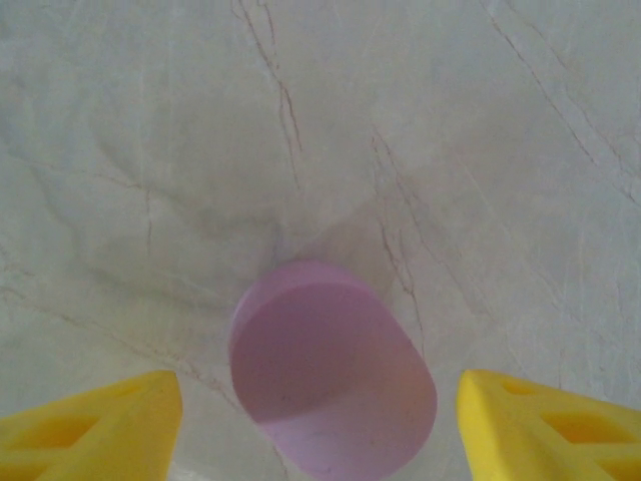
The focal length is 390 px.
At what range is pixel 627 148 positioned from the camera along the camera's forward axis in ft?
0.40

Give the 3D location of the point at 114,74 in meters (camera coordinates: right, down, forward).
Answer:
(-0.045, -0.038, 0.088)

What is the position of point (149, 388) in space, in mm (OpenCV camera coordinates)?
(-33, 29, 78)

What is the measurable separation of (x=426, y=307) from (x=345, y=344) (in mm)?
41

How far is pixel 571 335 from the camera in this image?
0.14m

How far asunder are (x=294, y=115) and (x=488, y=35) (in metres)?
0.06

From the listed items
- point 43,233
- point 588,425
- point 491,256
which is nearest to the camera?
point 588,425

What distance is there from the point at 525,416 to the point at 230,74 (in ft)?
0.31

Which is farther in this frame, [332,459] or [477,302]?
[477,302]

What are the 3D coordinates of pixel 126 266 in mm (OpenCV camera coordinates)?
(-47, 6, 98)

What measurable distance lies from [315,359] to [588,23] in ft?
0.39

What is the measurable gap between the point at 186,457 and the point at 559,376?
0.13 metres

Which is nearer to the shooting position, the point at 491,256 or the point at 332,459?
the point at 332,459

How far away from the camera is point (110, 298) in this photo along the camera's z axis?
9.9 cm

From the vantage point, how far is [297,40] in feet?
0.31

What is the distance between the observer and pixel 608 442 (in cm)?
6.5

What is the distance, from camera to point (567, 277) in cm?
12.9

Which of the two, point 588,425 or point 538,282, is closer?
point 588,425

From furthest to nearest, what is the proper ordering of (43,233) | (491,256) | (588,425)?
(491,256)
(43,233)
(588,425)

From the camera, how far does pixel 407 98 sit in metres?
0.10

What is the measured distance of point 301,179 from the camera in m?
0.10

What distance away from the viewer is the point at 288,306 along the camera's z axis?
0.09 m

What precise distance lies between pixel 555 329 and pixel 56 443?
0.14 metres
